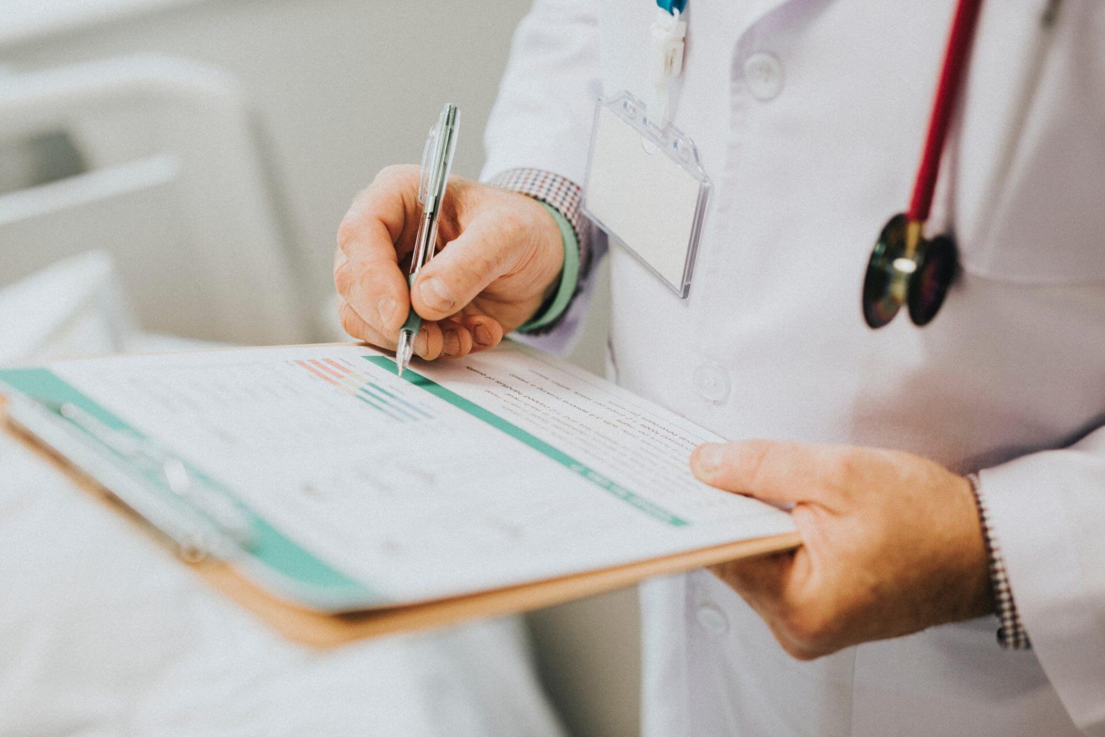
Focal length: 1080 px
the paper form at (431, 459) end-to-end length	289 millimetres
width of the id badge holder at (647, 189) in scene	60 millimetres
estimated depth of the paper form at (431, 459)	411 millimetres
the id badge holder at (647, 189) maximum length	102 millimetres
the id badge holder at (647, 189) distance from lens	518 millimetres
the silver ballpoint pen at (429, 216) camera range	511 millimetres
